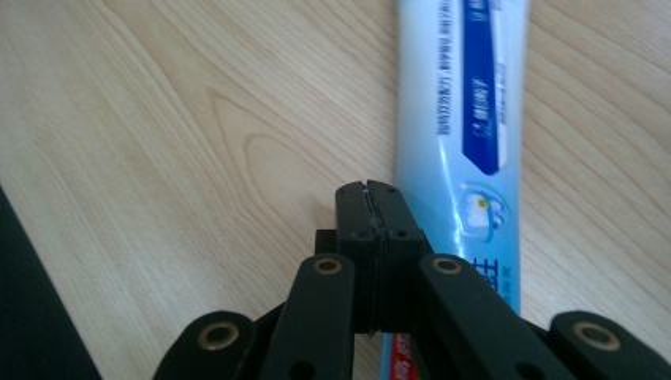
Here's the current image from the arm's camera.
[request] The tube @ [459, 119] and the spot at [266, 276]: distance?
1: 38.2 cm
2: 18.5 cm
3: 8.9 cm
4: 79.1 cm
[reply] 3: 8.9 cm
[request] The spot at [667, 102] and the spot at [388, 296]: distance?
1: 13.7 cm
2: 7.6 cm
3: 24.7 cm
4: 4.2 cm
[reply] 1: 13.7 cm
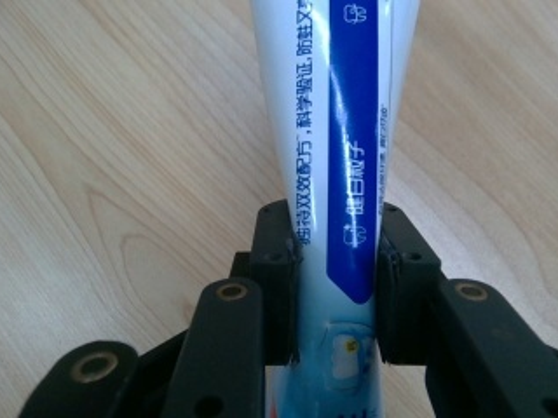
[request] The toothpaste tube @ [335, 105] and the spot at [374, 119]: distance?
[reply] 0.8 cm
[request] The spot at [476, 23] and the spot at [79, 232]: distance?
1: 21.9 cm
2: 43.8 cm
[reply] 1: 21.9 cm
